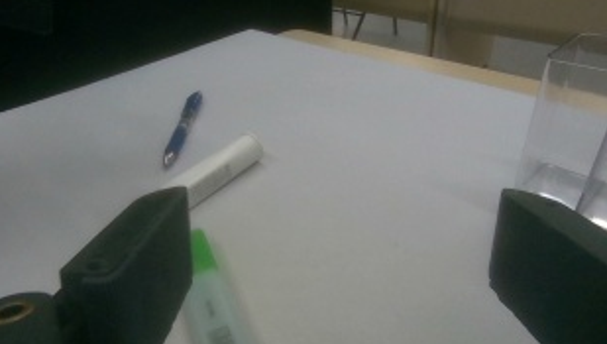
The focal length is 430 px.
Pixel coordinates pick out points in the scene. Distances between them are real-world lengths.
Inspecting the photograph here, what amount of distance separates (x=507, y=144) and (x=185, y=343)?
0.30 metres

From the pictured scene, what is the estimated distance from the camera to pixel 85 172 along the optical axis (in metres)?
0.37

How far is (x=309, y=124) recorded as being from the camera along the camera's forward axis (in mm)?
415

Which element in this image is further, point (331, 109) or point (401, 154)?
point (331, 109)

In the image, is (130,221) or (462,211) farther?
(462,211)

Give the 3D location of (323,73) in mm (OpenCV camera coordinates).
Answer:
(24, -118, 519)

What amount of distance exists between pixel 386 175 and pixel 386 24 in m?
2.73

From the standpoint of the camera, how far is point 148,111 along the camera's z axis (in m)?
0.46

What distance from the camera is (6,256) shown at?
0.28 meters

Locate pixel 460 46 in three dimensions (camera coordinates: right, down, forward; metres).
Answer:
(0.713, -0.569, 1.948)

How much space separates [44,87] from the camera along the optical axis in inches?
33.21

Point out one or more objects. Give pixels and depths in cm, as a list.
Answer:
- highlighter (222,341): 20.4 cm

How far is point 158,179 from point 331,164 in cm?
14.4

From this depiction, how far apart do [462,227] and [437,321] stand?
0.08 meters

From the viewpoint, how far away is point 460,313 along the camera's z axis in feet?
0.74

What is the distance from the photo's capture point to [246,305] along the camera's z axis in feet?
0.79

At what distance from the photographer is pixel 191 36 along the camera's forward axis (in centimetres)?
107.7

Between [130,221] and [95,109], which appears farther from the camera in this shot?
[95,109]
